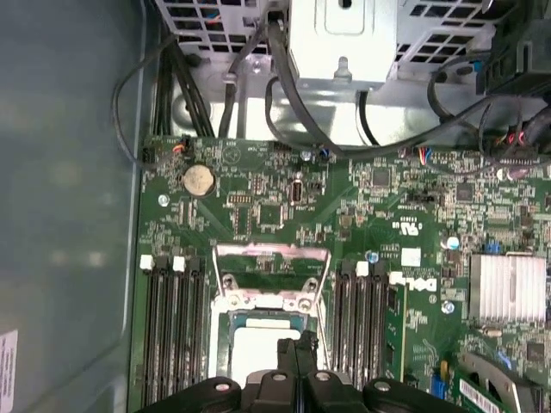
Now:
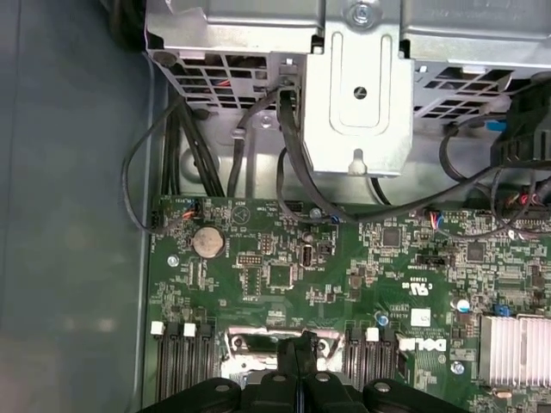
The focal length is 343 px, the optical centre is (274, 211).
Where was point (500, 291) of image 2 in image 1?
[489, 231]
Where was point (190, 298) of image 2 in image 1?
[180, 237]
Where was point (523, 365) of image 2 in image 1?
[513, 303]
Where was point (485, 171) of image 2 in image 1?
[473, 106]
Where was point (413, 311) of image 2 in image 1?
[404, 250]
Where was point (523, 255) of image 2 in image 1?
[512, 195]
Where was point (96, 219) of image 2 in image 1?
[85, 132]
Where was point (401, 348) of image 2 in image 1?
[391, 282]
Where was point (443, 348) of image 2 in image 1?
[434, 288]
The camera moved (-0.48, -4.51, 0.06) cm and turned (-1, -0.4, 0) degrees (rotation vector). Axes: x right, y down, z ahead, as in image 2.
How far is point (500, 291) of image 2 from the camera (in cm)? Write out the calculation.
Same point in image 1: (489, 231)
Lens distortion: small
With the camera's turn undone = (489, 231) rotated by (1, 0.4, 0) degrees = (492, 225)
Parallax in y = 225 − 291 = -66 px
Pixels from centre = 225 − 211 = 14 px
Depth = (focal length × move down − pixels from centre × move ahead) ÷ parallax = (343 × (-4.51) − 14 × 0.06) ÷ (-66) = (-1546.93 − 0.84) ÷ (-66) = -1547.77 ÷ (-66) = 23.5 cm
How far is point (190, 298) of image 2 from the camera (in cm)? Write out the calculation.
Same point in image 1: (180, 237)
Lens distortion: small
With the camera's turn undone = (180, 237) rotated by (1, 0.4, 0) degrees = (183, 231)
Parallax in y = 231 − 298 = -67 px
Pixels from centre = 231 − 211 = 20 px
Depth = (focal length × move down − pixels from centre × move ahead) ÷ parallax = (343 × (-4.51) − 20 × 0.06) ÷ (-67) = (-1546.93 − 1.2) ÷ (-67) = -1548.13 ÷ (-67) = 23.1 cm
